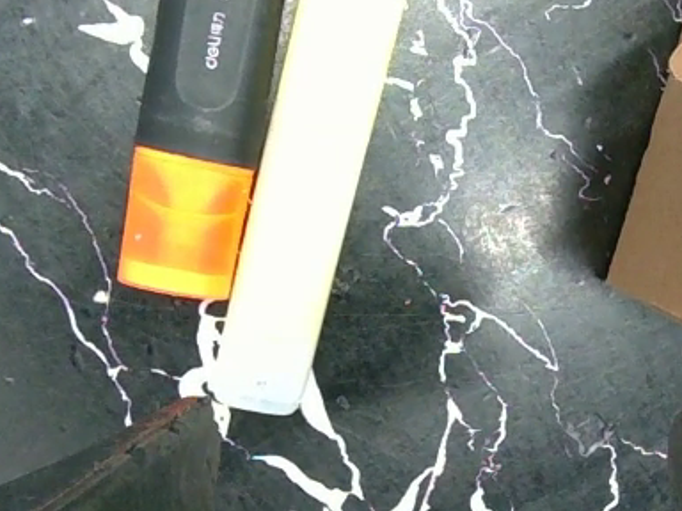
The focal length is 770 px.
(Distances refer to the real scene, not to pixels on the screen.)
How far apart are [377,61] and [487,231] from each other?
0.055m

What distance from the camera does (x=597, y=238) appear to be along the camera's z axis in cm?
21.1

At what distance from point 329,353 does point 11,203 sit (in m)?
0.086

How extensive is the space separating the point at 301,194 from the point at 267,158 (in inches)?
0.45

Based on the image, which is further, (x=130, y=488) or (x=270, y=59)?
(x=270, y=59)

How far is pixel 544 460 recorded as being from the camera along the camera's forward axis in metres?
0.222

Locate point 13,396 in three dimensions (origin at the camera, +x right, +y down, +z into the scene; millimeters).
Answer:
(-82, 36, 206)

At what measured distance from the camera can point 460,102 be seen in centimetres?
20.1

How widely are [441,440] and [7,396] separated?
4.53 inches

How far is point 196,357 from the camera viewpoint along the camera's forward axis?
20.8 centimetres

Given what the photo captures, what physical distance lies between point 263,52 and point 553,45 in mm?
75

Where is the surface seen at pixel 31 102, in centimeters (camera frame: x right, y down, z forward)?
(-7.1, -3.5, 19.4)

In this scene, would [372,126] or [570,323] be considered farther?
[570,323]

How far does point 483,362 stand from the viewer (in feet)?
0.706

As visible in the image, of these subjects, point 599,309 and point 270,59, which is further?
point 599,309

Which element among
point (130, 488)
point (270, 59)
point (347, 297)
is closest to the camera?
point (130, 488)

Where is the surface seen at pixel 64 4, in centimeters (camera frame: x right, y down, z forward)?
(-6.2, -5.7, 19.0)

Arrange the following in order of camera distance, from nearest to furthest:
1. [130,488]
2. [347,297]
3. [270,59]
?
[130,488] → [270,59] → [347,297]

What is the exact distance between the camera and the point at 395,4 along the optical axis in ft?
0.607

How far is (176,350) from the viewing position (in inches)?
8.16

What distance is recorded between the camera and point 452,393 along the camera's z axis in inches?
8.50

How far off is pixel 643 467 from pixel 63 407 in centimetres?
16.9

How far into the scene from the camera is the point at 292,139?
0.610 feet
